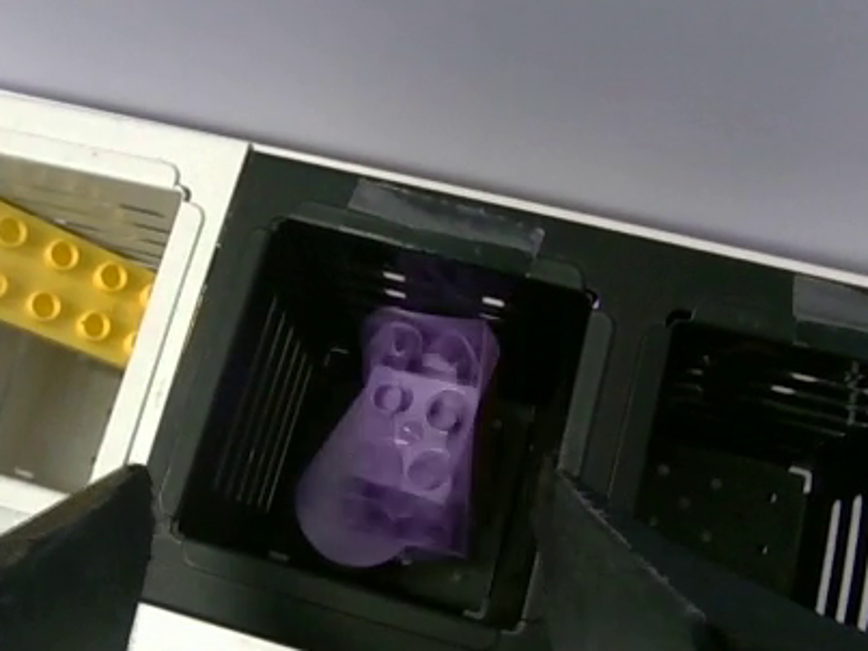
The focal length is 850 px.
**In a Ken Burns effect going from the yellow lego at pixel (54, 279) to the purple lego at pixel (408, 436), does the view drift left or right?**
right

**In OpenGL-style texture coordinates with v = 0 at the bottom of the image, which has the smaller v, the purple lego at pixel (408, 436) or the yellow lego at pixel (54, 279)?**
the purple lego

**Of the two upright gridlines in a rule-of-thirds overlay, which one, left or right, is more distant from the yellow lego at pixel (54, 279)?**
right

